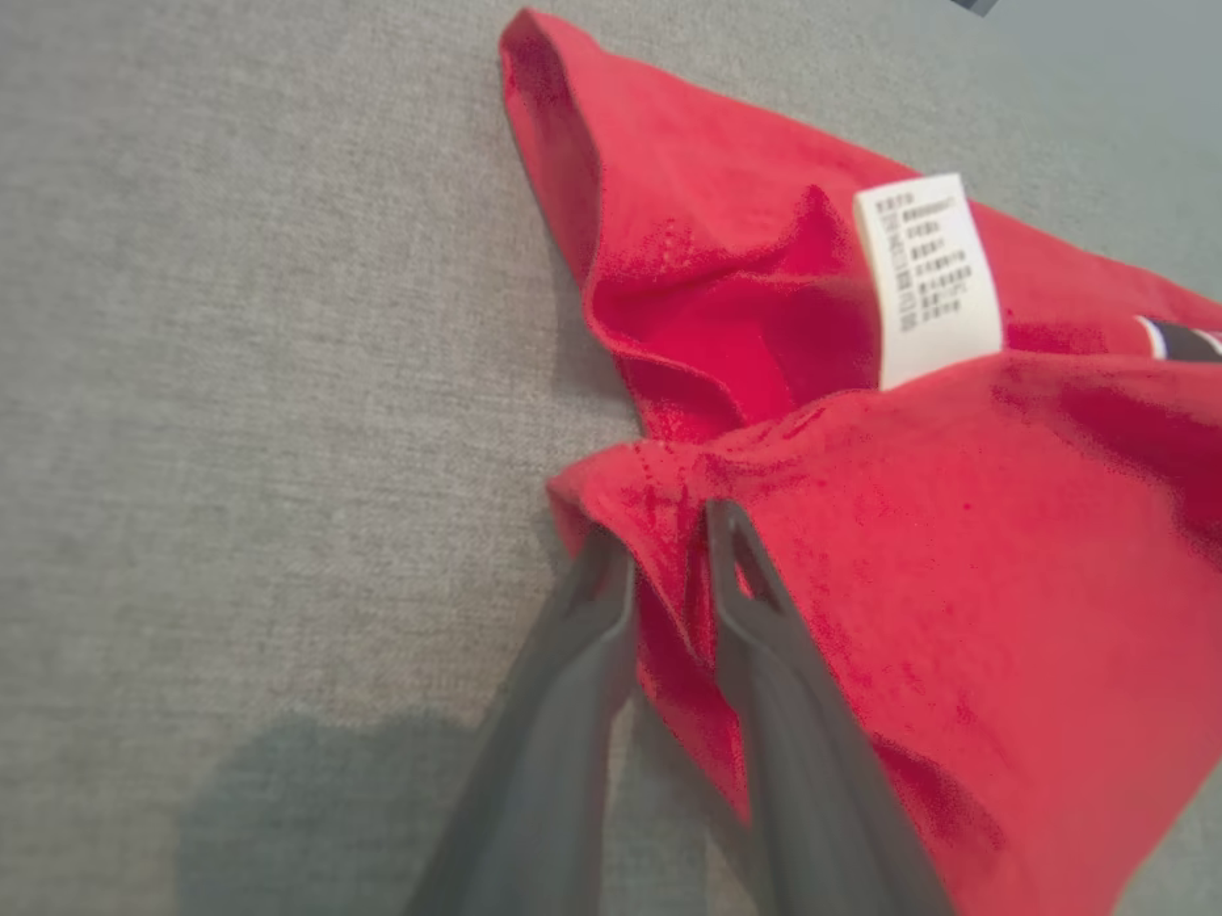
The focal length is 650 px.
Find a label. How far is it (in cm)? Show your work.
Position in the image: (937, 297)
Edges: (911, 181), (942, 366)
Apparent size = sqrt((942 - 911)^2 + (366 - 181)^2) = 188 px
True size ≈ 3.1 cm
Depth = focal length * true size / apparent size = 650 * 3.1 / 188 = 10.7 cm
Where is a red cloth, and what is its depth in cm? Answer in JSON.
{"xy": [1083, 524], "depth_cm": 15.4}
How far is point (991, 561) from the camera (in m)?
0.142
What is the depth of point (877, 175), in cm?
17.2
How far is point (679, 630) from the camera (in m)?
0.101
